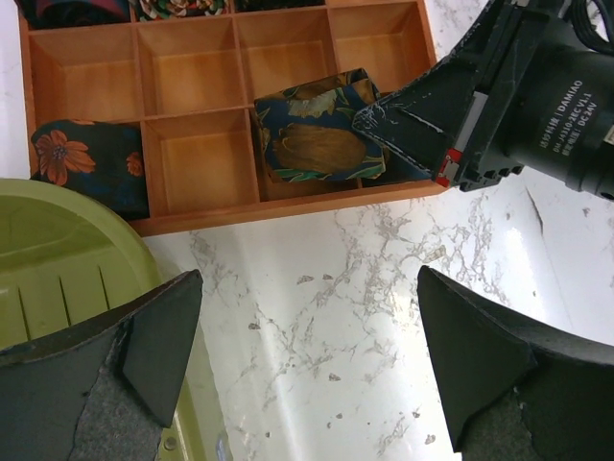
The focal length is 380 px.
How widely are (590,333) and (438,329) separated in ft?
1.112

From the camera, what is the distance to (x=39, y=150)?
0.863 feet

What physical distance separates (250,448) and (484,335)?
0.980 ft

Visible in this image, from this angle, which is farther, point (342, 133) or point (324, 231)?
point (324, 231)

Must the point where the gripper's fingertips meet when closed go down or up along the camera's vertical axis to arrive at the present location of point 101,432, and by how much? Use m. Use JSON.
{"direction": "down", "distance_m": 0.024}

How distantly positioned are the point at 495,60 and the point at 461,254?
8.65 inches

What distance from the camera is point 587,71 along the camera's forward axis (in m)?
0.157

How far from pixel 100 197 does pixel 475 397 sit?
0.885 feet

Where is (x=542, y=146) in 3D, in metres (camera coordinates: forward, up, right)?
(0.171, 0.039, 0.106)

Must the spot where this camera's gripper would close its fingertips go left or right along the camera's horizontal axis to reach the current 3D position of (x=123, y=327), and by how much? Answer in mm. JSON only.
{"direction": "left", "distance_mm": 44}

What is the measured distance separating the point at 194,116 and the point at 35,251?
16.0 centimetres

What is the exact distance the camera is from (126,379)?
0.090 metres

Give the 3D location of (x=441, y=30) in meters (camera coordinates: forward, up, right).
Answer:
(0.392, 0.212, 0.136)

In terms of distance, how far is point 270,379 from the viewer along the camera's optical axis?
1.094 ft

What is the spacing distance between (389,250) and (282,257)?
0.334ft

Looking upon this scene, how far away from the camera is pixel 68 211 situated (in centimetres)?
17.9

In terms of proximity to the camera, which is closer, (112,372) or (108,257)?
(112,372)

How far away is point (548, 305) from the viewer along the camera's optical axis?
1.196 feet

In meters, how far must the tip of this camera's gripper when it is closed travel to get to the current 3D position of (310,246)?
0.203

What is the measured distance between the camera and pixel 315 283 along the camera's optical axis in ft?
1.141

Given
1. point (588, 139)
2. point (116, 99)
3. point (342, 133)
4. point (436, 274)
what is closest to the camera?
point (436, 274)

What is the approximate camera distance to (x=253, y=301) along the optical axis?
0.341 m

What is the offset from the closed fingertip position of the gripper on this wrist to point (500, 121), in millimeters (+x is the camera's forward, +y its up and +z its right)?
(24, 70, 89)

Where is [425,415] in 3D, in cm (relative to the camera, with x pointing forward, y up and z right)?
(34.1, -16.7, 10.3)

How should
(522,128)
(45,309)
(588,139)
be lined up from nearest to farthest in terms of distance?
(588,139) → (522,128) → (45,309)

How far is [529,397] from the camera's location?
0.074 meters

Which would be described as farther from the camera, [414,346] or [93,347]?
[414,346]
